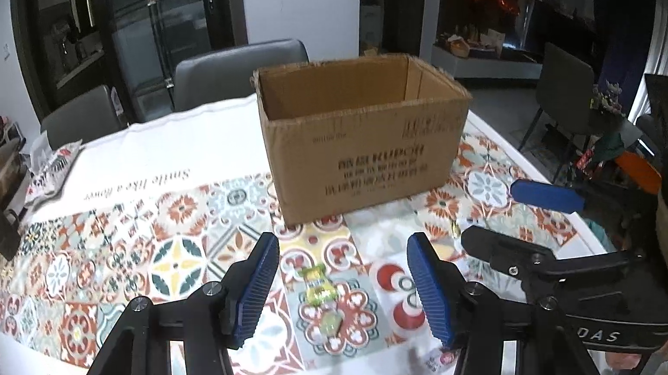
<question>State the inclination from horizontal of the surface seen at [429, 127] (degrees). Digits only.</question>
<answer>88</answer>
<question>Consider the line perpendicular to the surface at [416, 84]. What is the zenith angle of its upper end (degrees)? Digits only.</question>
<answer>89</answer>
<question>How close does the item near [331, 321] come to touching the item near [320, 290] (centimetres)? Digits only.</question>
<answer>1.0</answer>
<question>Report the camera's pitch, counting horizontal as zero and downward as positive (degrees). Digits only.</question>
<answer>45</answer>
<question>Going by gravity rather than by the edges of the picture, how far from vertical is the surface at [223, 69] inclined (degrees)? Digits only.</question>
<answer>30</answer>
